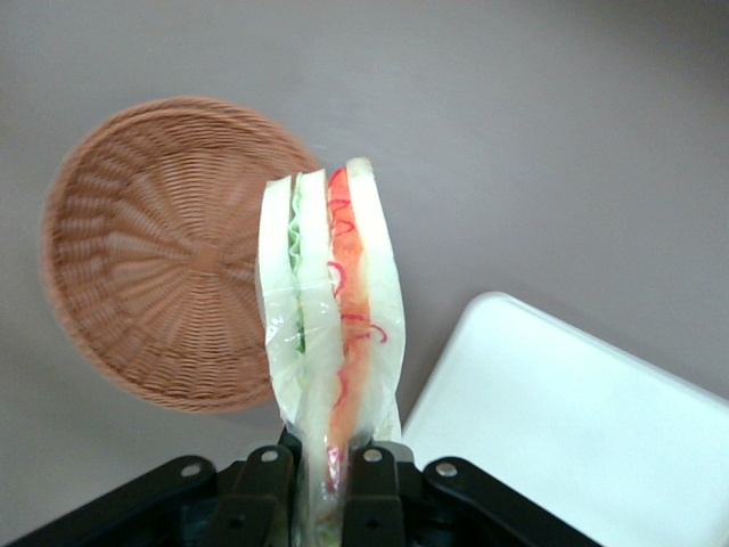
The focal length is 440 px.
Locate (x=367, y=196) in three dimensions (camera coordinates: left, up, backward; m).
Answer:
(0.000, 0.032, -0.173)

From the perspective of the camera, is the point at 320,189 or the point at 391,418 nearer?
the point at 391,418

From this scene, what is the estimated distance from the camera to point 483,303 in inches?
18.03

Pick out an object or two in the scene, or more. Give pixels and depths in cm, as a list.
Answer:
- basket (160, 262): 45.1 cm
- tray (570, 423): 47.5 cm
- wrapped sandwich (330, 319): 14.6 cm

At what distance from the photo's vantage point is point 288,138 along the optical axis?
38.7cm

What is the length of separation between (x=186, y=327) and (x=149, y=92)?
239 millimetres

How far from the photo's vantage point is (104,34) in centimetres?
43.3

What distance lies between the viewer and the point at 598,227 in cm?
44.9

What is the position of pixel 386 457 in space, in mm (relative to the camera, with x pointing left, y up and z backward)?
(-5, -47, -116)

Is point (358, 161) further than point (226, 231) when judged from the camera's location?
No

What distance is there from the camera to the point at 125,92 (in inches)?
17.31

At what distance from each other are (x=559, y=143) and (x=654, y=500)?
1.323 feet

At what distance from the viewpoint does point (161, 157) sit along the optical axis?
43.6 centimetres

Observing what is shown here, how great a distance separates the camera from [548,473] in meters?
0.483

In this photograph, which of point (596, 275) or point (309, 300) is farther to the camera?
point (596, 275)

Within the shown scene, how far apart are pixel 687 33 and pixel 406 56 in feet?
0.884

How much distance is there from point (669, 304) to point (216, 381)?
0.474m

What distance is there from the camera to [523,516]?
0.092 m
